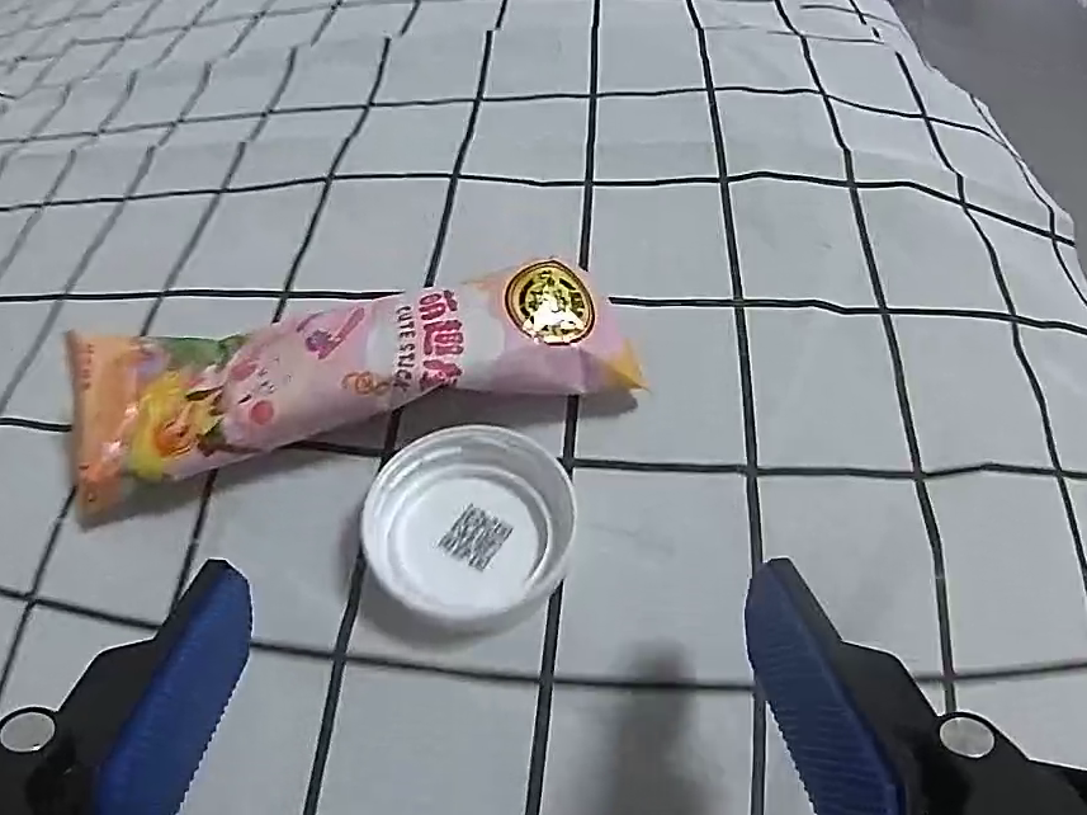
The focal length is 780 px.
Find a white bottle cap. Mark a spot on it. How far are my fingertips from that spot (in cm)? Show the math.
Where the fingertips would meet: at (503, 605), depth ~ 12.9 cm
White bottle cap: at (468, 528), depth ~ 15.5 cm
Forward = object depth - fingertip depth = 15.5 - 12.9 = 2.6 cm
Right of the fingertips ~ -0.7 cm
Down from the fingertips ~ -0.9 cm
Distance = sqrt(forward**2 + right**2 + down**2) = sqrt(2.6**2 + (-0.7)**2 + (-0.9)**2) = 2.8 cm
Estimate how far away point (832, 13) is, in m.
0.284
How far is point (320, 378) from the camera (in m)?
0.156
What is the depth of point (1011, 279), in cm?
18.2
